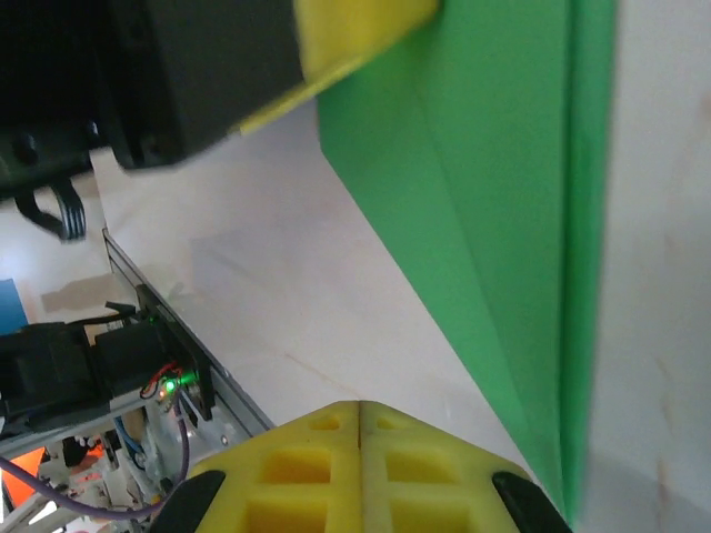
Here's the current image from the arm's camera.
* **further back: pixel <374, 80> or pixel <213, 284>:** Pixel <213, 284>
* **range pixel <374, 80> to pixel <213, 284>:** 21.2 centimetres
* **pixel <666, 292> to pixel <567, 258> straight line:** 2.0 centimetres
* **less depth (pixel <441, 261> vs pixel <567, 258>):** Pixel <567, 258>
* **depth at pixel <529, 361>:** 11.1 centimetres
